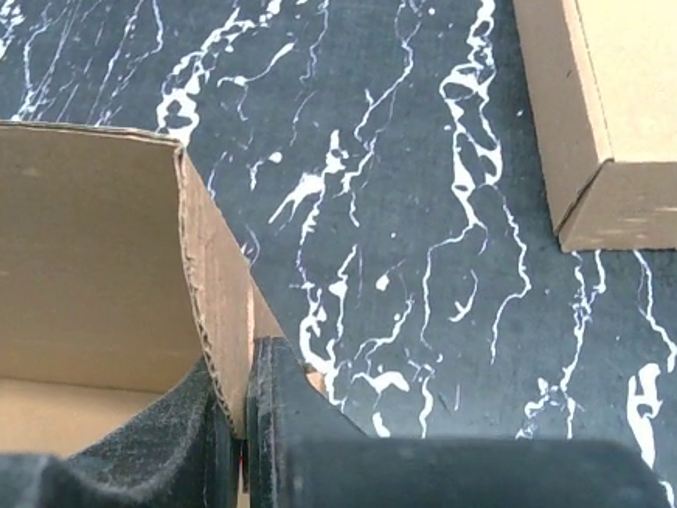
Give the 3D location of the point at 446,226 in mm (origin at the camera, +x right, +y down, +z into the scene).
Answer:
(52, -13, 309)

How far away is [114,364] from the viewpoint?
24.3 cm

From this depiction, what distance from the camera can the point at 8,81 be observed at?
0.355m

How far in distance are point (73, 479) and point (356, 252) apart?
26.6 cm

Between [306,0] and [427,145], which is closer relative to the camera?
[427,145]

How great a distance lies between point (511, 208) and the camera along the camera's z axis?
0.312 meters

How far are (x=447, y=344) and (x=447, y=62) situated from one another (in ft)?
0.539

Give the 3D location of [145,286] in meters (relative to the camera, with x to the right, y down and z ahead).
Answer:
(-0.058, 0.010, 0.177)

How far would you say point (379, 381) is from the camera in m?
0.275

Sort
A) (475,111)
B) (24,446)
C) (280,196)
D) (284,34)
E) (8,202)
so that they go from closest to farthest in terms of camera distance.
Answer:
(8,202), (24,446), (280,196), (475,111), (284,34)

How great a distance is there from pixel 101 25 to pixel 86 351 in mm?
233

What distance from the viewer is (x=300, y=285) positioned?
0.970 ft

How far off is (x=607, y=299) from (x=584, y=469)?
0.916 feet

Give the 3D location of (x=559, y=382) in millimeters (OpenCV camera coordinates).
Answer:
(96, 57, 274)

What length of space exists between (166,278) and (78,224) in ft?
0.103

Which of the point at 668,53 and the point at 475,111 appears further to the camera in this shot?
the point at 475,111

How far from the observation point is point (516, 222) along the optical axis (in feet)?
1.013

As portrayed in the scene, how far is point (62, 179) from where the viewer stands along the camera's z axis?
0.442 feet

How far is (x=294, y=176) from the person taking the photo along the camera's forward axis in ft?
1.057

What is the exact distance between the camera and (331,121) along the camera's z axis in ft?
1.106

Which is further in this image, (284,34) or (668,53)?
(284,34)

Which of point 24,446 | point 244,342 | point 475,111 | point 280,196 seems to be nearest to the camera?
point 244,342
